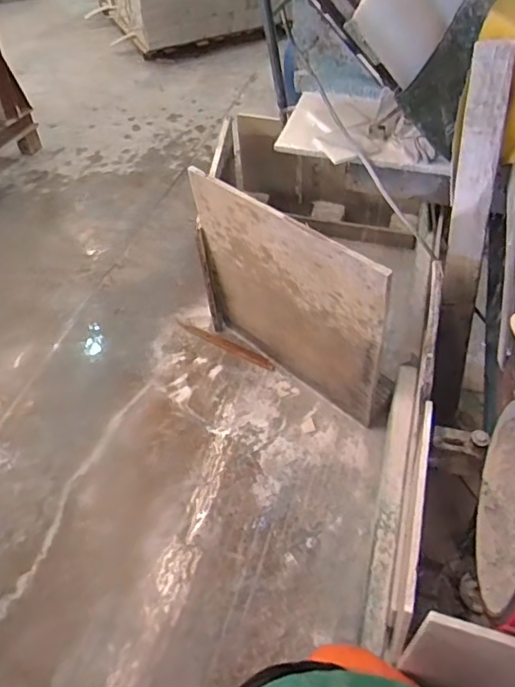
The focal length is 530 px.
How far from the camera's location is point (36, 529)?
1.32 metres

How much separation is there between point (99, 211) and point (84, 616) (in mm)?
1345

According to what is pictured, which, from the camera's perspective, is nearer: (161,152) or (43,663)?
(43,663)

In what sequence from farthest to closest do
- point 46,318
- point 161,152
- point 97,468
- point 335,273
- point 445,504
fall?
point 161,152
point 46,318
point 97,468
point 445,504
point 335,273

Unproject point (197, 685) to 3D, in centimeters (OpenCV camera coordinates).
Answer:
(-11.3, 65.8, 110.6)

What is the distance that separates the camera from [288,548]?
4.109 ft

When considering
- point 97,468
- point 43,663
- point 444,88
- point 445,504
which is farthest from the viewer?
point 97,468

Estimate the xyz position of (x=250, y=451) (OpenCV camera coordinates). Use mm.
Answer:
(-16, 273, 1402)

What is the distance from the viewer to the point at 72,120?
2.36m

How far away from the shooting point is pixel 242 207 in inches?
44.70

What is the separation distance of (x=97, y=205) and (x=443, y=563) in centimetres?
164.5

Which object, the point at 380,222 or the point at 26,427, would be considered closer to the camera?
the point at 26,427

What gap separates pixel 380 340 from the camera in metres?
1.10

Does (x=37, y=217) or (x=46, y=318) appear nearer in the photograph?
(x=46, y=318)

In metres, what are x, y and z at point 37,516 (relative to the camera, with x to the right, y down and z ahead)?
(-0.515, 0.402, 1.338)

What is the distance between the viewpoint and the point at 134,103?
2.43 m

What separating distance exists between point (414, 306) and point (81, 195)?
1.34m

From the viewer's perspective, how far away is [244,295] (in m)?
1.40

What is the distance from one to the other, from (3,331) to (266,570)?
1.09 meters

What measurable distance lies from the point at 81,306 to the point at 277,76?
98.8 centimetres

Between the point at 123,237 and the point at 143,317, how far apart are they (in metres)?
0.38

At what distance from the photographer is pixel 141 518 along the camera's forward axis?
130.1cm

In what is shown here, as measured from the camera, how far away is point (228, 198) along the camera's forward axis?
114.9 centimetres
